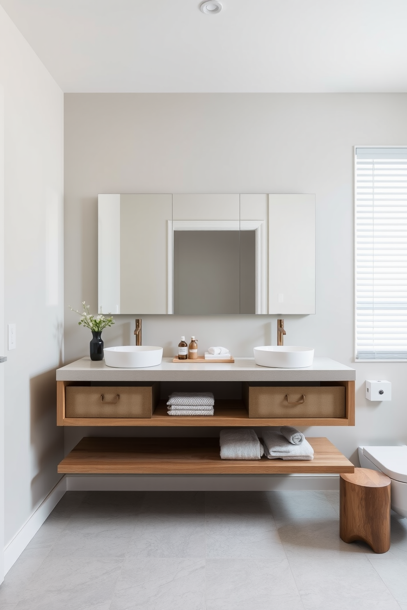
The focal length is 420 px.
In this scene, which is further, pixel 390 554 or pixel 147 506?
pixel 147 506

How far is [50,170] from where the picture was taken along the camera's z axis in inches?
96.0

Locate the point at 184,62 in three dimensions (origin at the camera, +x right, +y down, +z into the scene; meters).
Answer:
(-0.10, -1.34, 2.34)

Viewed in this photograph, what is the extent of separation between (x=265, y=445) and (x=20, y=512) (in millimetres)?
1270

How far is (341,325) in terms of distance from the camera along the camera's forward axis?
2688mm

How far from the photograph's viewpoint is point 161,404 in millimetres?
2508

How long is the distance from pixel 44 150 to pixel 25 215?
0.49 metres

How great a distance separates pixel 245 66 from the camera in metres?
2.37

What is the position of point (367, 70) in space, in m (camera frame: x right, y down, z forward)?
(0.94, -1.34, 2.42)

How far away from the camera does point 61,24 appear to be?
2.01 m

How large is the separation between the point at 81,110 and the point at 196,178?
0.84m

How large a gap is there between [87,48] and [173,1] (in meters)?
0.60

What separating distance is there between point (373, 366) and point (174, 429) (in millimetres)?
1328

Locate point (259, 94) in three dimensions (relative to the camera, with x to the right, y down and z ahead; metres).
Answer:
(0.35, -1.33, 2.66)

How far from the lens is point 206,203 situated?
2619 mm

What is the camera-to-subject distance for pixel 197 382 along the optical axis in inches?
103

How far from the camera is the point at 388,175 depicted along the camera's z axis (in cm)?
268

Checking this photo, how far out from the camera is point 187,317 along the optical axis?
8.79 feet

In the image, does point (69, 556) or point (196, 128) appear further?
point (196, 128)

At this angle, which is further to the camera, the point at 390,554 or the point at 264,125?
the point at 264,125

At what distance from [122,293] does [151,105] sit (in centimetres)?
120
